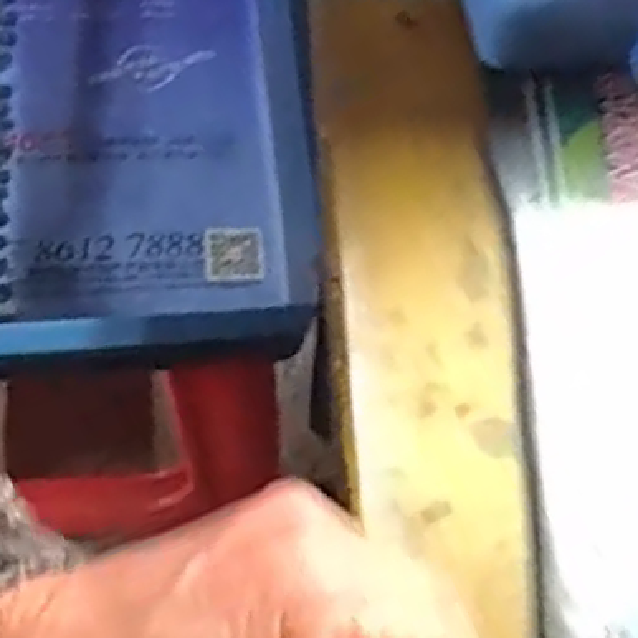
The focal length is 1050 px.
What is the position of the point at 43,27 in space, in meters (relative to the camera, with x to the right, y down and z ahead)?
(-0.156, -0.165, 0.577)

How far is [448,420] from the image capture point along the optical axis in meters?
0.325

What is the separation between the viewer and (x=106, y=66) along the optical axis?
1.870 ft

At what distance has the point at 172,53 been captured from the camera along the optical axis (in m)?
0.573

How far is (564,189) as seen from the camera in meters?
0.366

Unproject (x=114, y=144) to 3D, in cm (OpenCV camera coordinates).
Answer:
(-11.0, -9.4, 55.2)

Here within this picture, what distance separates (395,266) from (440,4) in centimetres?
11.2

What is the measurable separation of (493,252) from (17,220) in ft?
0.911

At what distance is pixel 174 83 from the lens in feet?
1.859

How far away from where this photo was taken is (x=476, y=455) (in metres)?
0.322

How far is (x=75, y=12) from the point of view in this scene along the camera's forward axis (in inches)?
22.85

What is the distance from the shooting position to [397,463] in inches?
12.49

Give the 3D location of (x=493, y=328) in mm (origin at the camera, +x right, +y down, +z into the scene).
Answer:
(55, 2, 340)

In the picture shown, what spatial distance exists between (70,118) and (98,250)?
93 mm

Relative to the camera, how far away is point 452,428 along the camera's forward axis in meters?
0.324

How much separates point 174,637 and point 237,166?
0.363 meters
